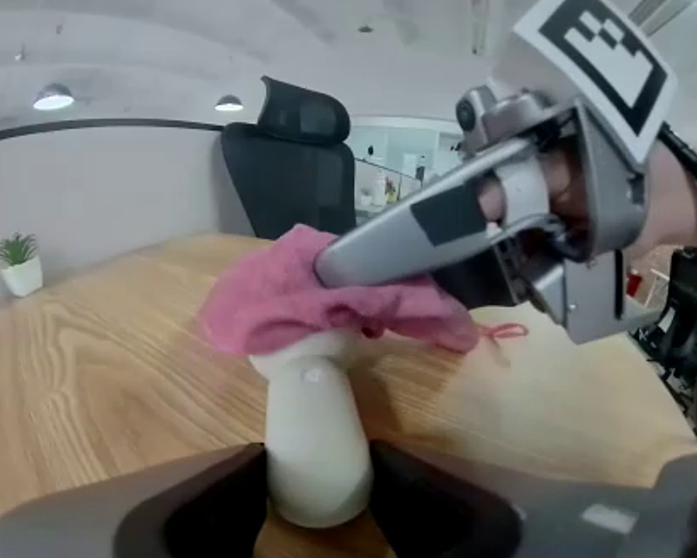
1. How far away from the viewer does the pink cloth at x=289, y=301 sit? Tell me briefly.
Roughly 12.0 cm from the viewpoint.
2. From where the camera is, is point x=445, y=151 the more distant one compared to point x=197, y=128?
yes
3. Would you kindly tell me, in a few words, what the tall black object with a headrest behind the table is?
An office chair
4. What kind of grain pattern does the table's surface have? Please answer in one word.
Wood
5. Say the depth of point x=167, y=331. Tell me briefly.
Estimated at 18.1 cm.
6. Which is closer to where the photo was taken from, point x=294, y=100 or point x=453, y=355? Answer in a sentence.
Point x=453, y=355 is in front.
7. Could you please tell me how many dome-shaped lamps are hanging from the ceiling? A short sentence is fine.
There are two dome-shaped lamps.
